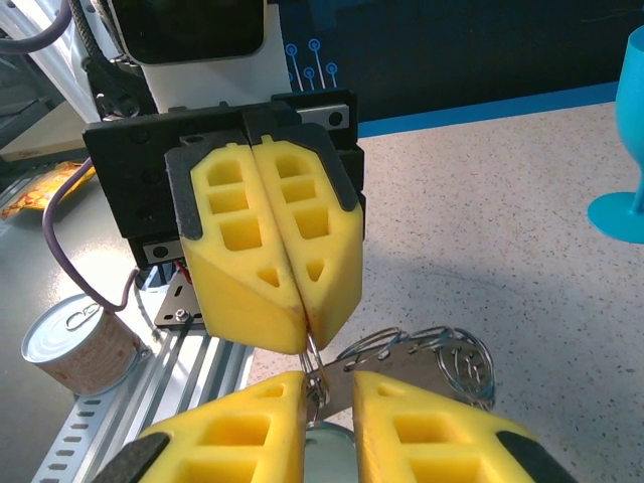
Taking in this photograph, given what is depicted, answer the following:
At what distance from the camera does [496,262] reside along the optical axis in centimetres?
37.7

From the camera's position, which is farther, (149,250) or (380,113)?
(380,113)

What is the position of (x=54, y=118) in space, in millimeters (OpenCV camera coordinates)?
(-639, -303, 927)

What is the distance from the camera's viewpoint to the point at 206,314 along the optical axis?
0.11 meters

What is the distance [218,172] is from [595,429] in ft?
0.96

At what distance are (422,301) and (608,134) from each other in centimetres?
34.2

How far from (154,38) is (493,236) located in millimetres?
366

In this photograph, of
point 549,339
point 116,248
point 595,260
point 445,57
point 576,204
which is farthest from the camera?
point 445,57

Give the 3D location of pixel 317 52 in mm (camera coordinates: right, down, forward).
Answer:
(-9, -294, 598)

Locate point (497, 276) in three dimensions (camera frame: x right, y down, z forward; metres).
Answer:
(0.162, 0.029, 0.365)

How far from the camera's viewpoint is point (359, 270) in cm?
11.2

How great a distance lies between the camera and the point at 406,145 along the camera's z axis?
56.5 centimetres

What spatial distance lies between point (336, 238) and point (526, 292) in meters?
0.30

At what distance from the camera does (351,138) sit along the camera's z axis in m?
0.17

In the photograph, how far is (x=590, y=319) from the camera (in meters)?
0.31

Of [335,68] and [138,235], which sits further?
[335,68]

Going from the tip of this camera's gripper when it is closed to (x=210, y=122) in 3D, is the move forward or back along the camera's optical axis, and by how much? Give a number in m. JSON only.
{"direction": "forward", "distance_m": 0.045}

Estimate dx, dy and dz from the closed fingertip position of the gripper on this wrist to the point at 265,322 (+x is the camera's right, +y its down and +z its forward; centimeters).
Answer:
(-1.6, -1.6, 0.4)

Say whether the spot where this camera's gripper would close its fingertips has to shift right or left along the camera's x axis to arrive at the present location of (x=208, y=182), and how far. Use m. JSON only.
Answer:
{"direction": "left", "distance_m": 0.034}

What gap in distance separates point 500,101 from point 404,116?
0.15m

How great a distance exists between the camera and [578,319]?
12.44 inches

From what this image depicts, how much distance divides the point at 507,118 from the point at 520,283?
30.8 centimetres

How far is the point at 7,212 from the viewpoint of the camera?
669 mm

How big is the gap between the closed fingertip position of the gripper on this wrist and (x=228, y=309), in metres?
0.03

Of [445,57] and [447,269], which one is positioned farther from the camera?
[445,57]

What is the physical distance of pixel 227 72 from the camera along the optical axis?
0.471 ft

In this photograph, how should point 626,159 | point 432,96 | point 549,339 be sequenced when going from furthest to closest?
point 432,96, point 626,159, point 549,339
